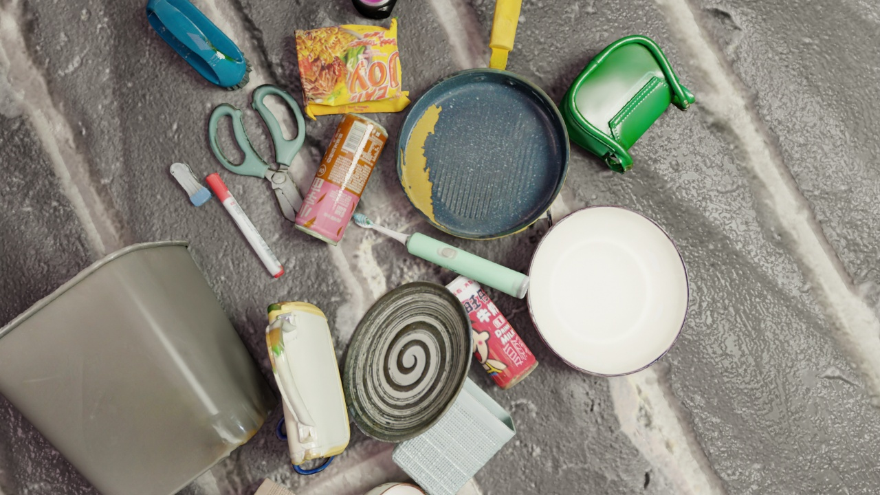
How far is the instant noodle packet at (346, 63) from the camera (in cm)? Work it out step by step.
Edges: (300, 75), (400, 64)
True size ~ 12.0 cm
Size in pixels = sqrt((400 - 300)**2 + (75 - 64)**2) = 101 px
Focal length ~ 630 px
Depth = focal length * true size / size in pixels = 630 * 12.0 / 101 = 74.9 cm
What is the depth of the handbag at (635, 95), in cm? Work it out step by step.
Edges: (662, 50), (573, 142)
True size ~ 14.7 cm
Size in pixels = sqrt((662 - 573)**2 + (142 - 50)**2) = 128 px
Depth = focal length * true size / size in pixels = 630 * 14.7 / 128 = 72.4 cm
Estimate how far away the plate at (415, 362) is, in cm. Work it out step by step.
Edges: (407, 283), (407, 440)
True size ~ 17.2 cm
Size in pixels = 440 - 283 = 157 px
Depth = focal length * true size / size in pixels = 630 * 17.2 / 157 = 69.0 cm
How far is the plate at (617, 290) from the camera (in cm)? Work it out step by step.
Edges: (608, 206), (608, 376)
True size ~ 19.4 cm
Size in pixels = 376 - 206 = 170 px
Depth = focal length * true size / size in pixels = 630 * 19.4 / 170 = 71.9 cm
